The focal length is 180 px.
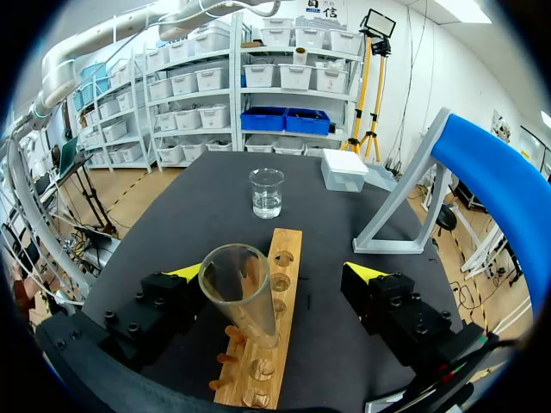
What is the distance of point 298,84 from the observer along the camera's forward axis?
134.5cm

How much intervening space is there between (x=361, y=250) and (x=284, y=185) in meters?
0.25

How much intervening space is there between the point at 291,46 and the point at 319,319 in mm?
1787

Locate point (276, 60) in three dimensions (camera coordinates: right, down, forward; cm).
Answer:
(-2.3, -154.5, 156.7)

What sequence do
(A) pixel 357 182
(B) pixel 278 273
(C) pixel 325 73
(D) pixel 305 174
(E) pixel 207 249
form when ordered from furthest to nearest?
(C) pixel 325 73
(D) pixel 305 174
(A) pixel 357 182
(E) pixel 207 249
(B) pixel 278 273

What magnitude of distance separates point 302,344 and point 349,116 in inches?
87.69

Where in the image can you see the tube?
(241,296)

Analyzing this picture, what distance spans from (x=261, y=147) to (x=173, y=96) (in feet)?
3.88

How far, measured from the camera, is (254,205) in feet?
1.18

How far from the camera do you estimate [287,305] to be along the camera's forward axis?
0.15 metres

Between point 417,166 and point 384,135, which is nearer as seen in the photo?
point 417,166

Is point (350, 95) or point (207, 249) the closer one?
point (207, 249)

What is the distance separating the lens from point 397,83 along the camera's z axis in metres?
1.55

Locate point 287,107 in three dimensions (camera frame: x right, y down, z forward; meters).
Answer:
(0.110, -1.138, 2.002)

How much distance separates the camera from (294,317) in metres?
0.21

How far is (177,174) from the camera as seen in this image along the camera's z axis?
202.4 cm

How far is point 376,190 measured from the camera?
0.46 metres

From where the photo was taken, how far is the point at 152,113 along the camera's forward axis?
189.2 cm
